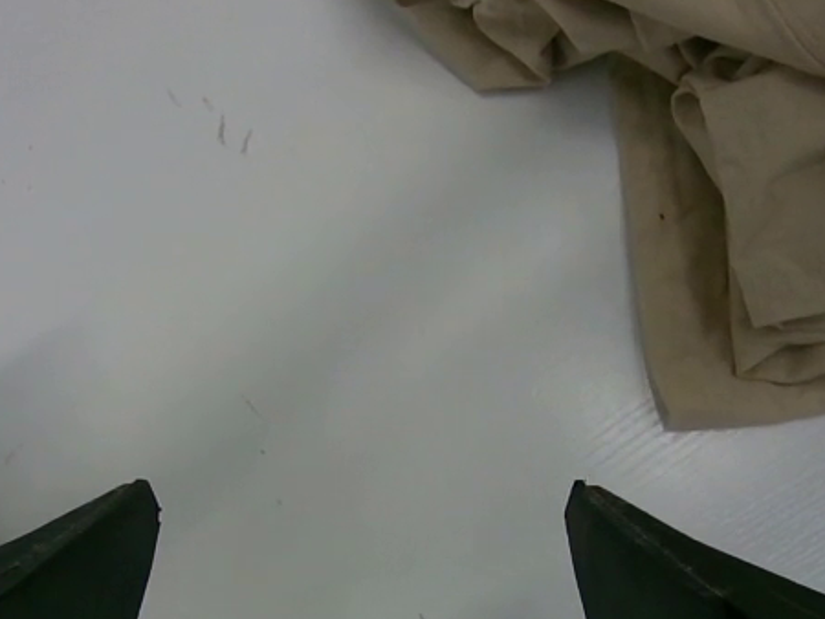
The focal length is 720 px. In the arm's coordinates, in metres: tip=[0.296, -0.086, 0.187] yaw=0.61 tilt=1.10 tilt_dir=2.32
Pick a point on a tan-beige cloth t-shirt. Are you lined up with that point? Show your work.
Tan-beige cloth t-shirt: at (794, 101)
Going straight down, the gripper lands at: (486, 533)
Offset right in the image ≈ 0.130 m
Offset up in the image ≈ 0.153 m
Image right, in the arm's axes = (cos(yaw), sin(yaw)) = (cos(0.61), sin(0.61)) = (0.820, 0.573)
Image up, in the arm's axes = (-sin(yaw), cos(yaw)) = (-0.573, 0.820)
Move = offset right * image right + offset up * image up = 0.130 * (0.820, 0.573) + 0.153 * (-0.573, 0.820) = (0.019, 0.200) m
Goal = tip + move = (0.296, -0.086) + (0.019, 0.200) = (0.315, 0.114) m
Distance to move = sqrt(0.019^2 + 0.200^2) = 0.201 m
Lined up (within 0.02 m)? 0.201 >= 0.02, so no
